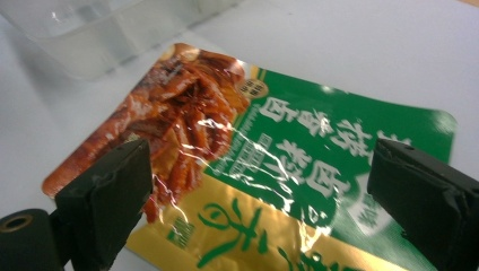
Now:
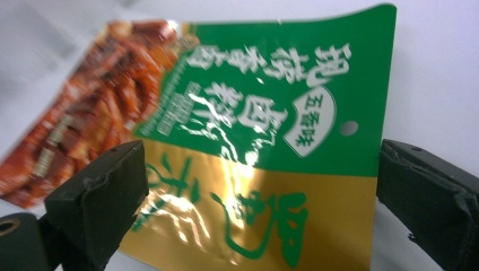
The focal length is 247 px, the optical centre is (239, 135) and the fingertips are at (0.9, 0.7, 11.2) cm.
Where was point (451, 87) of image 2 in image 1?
out of view
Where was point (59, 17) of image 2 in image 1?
[129, 28]
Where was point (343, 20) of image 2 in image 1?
[405, 111]
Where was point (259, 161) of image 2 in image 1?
[323, 226]
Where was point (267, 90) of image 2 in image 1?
[333, 159]
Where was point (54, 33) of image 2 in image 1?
[124, 43]
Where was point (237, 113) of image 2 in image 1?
[306, 175]
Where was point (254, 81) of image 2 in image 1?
[322, 147]
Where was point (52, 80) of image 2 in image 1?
[111, 87]
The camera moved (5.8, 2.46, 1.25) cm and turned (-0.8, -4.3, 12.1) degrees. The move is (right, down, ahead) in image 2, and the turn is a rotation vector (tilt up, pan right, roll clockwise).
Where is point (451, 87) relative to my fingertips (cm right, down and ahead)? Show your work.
Same point in image 1: out of view, so can't triangulate
Depth ~ 12.5 cm
Right of the camera ~ 10.9 cm
Down from the camera ~ -2.4 cm
Offset = (right, down, depth) - fingertips = (10.9, -2.4, 12.5) - (0.9, 0.7, 11.2) = (10.0, -3.1, 1.3) cm
Between the fingers? no
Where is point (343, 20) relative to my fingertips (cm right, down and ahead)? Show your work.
Same point in image 1: (405, 111)
Lens distortion: small
Corrected for the turn = (405, 111) rotated by (0.8, 4.3, -12.1) degrees = (424, 68)
Shift in x = 424 - 343 = 81 px
Pixels from centre = 424 - 239 = 185 px
Depth = (focal length * move right - pixels from centre * move ahead) / shift = (247 * 5.8 - 185 * 1.25) / 81 = (1432.6 - 231.25) / 81 = 1201.35 / 81 = 14.8 cm
Right of the camera ~ 6.4 cm
Down from the camera ~ -6.9 cm
Offset = (right, down, depth) - fingertips = (6.4, -6.9, 14.8) - (0.9, 0.7, 11.2) = (5.5, -7.6, 3.6) cm
Between the fingers? no
